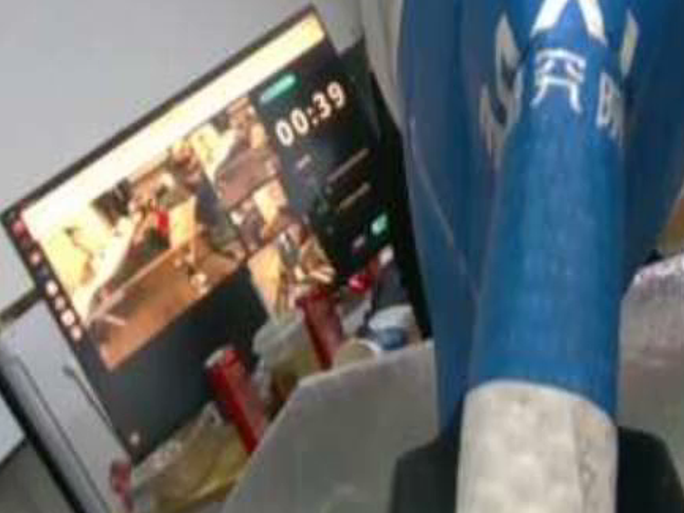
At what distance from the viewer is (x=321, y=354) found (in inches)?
50.57

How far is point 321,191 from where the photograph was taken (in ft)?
4.766

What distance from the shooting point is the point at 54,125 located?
133.66 inches

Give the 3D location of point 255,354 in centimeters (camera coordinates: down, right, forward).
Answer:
(13.1, -14.4, 135.5)

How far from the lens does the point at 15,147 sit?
3.207 m

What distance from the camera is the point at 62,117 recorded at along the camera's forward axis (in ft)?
11.287

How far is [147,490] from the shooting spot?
1.377 m

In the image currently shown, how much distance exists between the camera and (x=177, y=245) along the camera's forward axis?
1.347 m

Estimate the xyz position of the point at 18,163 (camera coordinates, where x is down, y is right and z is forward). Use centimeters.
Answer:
(-25.4, -122.4, 319.4)

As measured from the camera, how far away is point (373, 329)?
1346mm

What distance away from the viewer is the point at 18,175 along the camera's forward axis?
10.386 feet
